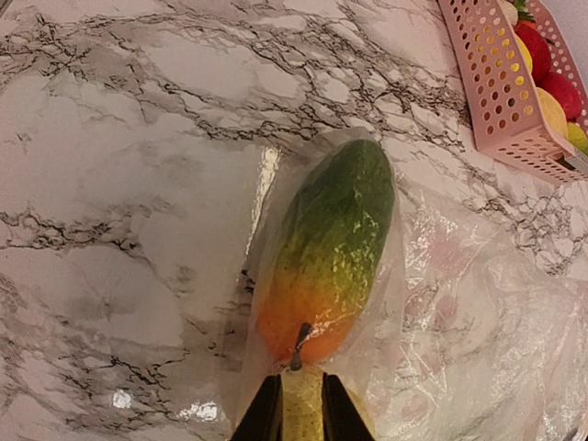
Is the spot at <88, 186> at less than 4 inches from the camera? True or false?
false

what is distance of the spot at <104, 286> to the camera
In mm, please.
~146 millimeters

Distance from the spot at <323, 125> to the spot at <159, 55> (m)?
~0.125 meters

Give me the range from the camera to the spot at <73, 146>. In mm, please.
~149 millimeters

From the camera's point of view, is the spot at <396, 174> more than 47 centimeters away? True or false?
false

